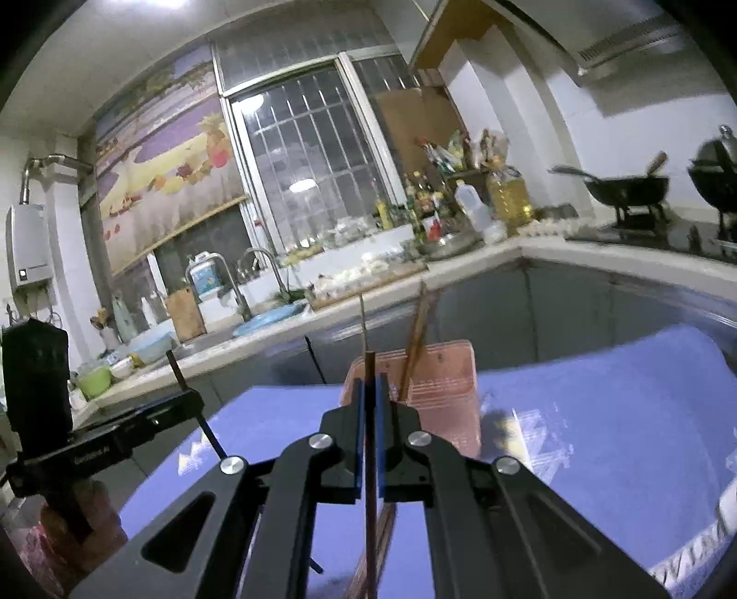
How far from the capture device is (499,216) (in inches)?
40.29

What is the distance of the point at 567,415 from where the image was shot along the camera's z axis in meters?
0.30

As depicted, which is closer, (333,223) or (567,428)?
(567,428)

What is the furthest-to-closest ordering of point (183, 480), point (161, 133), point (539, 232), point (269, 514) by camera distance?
1. point (161, 133)
2. point (539, 232)
3. point (183, 480)
4. point (269, 514)

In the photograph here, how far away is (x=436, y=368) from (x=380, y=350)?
48.5cm

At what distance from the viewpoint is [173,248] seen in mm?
1282

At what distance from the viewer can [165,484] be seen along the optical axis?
0.38 meters

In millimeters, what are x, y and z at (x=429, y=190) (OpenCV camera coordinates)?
(296, -613, 1282)

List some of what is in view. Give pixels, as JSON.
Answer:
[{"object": "upright brown chopstick", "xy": [370, 461]}]

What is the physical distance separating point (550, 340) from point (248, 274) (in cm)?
133.5

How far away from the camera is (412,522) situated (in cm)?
24.7

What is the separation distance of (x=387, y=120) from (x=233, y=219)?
96.4cm

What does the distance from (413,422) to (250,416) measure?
594 millimetres

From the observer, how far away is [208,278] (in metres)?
1.25

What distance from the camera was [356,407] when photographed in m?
0.10

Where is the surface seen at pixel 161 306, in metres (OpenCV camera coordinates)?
(-1.193, -0.054, 1.307)

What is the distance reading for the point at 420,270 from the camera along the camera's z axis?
896 mm
